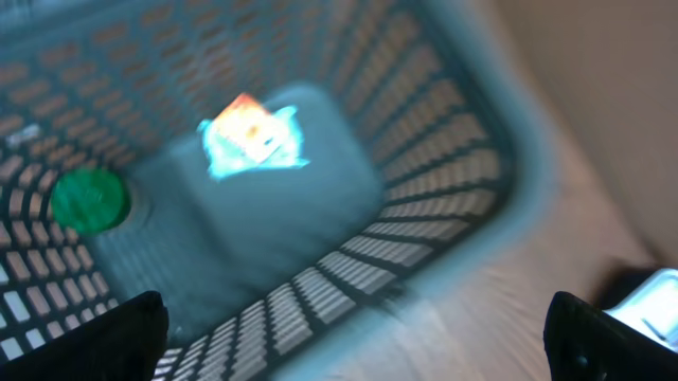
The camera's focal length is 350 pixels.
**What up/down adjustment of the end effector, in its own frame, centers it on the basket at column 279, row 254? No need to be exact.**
0.20 metres down

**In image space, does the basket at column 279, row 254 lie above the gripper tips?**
yes

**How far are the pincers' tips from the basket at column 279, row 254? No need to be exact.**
0.36 metres

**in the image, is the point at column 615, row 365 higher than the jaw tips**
no

